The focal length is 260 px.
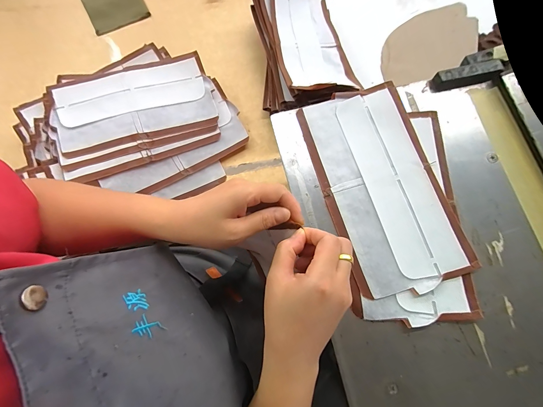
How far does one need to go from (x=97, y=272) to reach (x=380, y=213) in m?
0.264

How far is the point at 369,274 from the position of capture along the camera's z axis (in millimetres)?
270

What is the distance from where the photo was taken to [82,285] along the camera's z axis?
0.180 m

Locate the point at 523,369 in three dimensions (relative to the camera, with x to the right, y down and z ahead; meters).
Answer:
(0.240, 0.158, 0.250)

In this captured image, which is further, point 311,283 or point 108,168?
point 108,168

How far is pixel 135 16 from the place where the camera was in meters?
0.509

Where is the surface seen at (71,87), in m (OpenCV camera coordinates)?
(-0.307, -0.178, 0.403)

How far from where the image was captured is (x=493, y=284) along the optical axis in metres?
0.270

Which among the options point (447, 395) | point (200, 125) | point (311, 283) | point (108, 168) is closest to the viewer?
point (311, 283)

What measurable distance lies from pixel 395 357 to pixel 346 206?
0.155 metres

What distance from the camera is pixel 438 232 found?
0.278 m

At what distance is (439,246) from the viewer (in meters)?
0.274

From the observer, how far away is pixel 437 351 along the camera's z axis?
25.6 cm

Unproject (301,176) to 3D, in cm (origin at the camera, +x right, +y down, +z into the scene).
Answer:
(3.4, -3.0, 29.7)

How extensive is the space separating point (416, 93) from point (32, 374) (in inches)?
16.36

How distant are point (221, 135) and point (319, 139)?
0.612 ft

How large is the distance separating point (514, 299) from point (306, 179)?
0.243m

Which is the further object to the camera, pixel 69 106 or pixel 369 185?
pixel 69 106

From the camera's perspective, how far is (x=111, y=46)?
1.658 ft

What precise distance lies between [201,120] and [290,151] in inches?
7.58

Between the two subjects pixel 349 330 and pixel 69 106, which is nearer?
pixel 349 330

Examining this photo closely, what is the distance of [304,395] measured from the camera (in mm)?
217

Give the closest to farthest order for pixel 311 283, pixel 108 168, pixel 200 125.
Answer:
pixel 311 283 → pixel 108 168 → pixel 200 125
